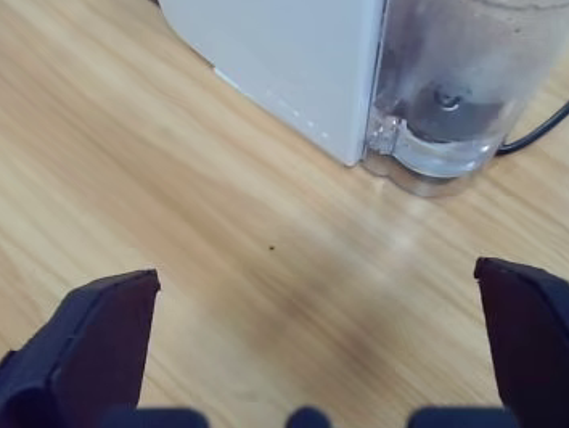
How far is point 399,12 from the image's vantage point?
0.693 ft

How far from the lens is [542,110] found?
1.086ft

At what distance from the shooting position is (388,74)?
244 millimetres

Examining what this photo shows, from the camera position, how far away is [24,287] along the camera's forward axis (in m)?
0.298

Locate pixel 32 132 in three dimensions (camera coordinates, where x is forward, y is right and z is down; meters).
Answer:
(0.349, -0.172, -0.054)

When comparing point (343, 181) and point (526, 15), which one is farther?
point (343, 181)

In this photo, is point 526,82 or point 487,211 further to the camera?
point 487,211

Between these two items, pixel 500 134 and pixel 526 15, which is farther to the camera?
pixel 500 134

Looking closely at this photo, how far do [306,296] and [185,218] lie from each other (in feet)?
0.307

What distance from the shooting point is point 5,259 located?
0.307m

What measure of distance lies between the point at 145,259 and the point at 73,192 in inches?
2.78

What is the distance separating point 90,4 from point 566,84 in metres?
0.351

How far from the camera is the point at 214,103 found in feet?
1.150

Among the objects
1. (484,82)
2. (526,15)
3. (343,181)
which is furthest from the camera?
(343,181)

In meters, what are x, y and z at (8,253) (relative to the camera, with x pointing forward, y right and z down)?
(0.309, -0.174, 0.025)

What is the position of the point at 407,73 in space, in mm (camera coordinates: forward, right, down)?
(235, 58, -65)

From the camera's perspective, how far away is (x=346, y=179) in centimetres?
31.8

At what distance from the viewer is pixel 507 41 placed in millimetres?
194

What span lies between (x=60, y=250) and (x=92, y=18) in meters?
0.186

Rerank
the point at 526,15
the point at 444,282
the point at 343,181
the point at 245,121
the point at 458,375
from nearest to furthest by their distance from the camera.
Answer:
the point at 526,15
the point at 458,375
the point at 444,282
the point at 343,181
the point at 245,121

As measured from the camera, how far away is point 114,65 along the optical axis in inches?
14.59

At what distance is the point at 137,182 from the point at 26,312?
0.106m

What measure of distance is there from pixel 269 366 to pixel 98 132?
0.654ft
